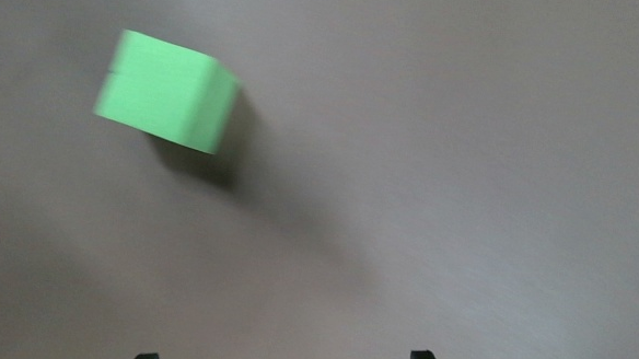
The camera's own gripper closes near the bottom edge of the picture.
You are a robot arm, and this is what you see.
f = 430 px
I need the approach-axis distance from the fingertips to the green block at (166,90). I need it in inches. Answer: About 5 in, forward only.
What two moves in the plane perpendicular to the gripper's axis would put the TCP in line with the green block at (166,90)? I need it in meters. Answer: Go 0.08 m to the left and 0.12 m up.
